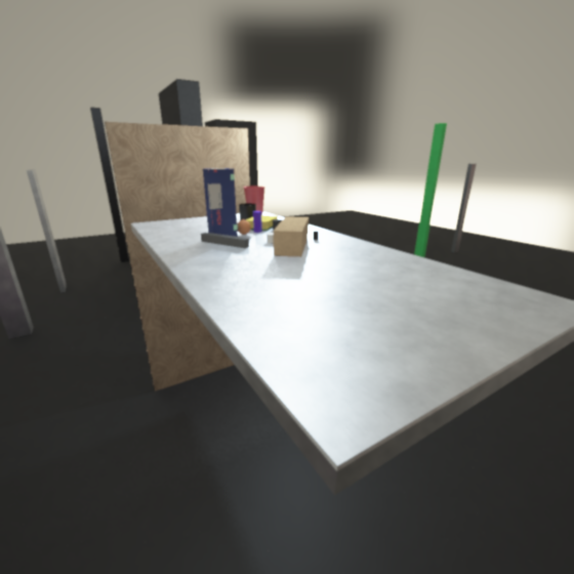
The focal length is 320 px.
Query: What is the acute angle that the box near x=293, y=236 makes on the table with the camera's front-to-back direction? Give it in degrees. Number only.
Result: 8
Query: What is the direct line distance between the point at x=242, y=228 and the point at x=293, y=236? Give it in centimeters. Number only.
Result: 26
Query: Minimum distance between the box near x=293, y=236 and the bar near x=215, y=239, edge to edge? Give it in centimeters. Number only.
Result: 8
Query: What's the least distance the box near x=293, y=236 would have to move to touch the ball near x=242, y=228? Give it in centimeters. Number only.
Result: 11
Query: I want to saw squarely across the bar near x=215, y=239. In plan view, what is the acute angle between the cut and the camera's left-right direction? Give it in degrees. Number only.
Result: 61
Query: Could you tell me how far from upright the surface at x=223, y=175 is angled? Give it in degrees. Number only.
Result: 0
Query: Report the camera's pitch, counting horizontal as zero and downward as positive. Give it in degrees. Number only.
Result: 22
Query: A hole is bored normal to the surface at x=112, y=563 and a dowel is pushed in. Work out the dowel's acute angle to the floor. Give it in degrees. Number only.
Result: 90
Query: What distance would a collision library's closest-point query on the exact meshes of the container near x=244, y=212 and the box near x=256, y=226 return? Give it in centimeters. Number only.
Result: 13
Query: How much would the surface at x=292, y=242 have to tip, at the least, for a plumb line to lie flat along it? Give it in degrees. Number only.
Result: 0
